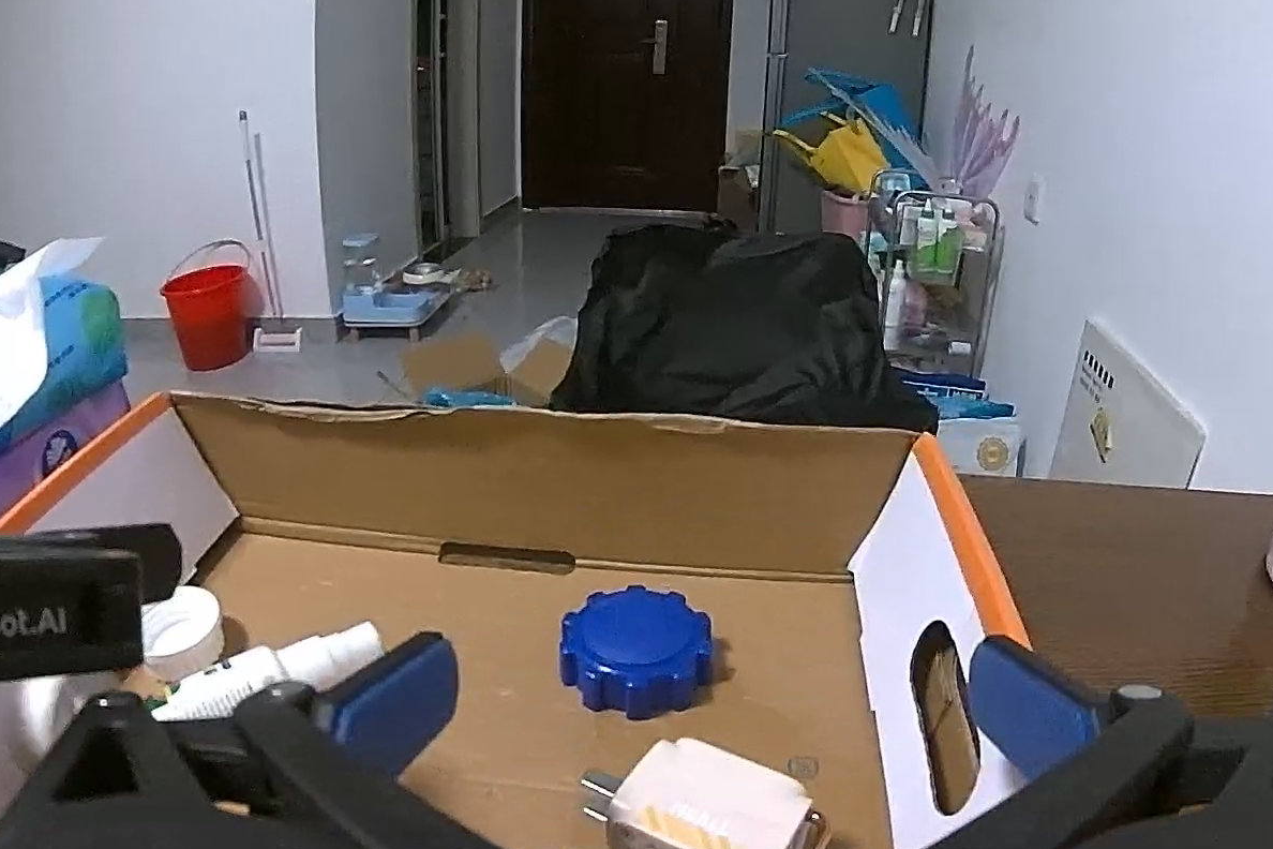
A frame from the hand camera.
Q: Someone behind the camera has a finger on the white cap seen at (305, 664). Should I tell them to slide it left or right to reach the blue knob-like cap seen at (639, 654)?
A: right
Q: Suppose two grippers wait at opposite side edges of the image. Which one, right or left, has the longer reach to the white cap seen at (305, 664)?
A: right
